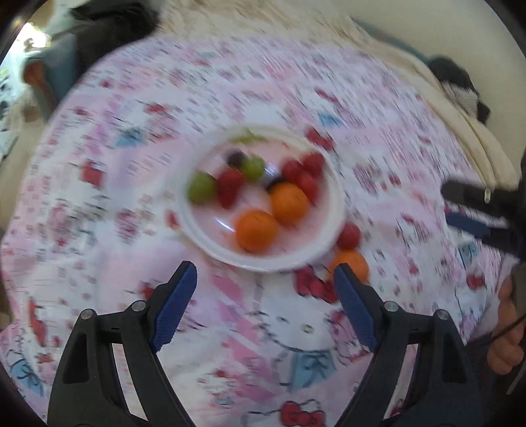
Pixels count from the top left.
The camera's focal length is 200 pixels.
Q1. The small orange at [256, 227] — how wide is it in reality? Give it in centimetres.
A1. 3.9 cm

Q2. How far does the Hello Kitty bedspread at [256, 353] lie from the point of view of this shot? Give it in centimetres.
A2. 14.0 cm

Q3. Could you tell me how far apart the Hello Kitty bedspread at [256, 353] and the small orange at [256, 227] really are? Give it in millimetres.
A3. 114 mm

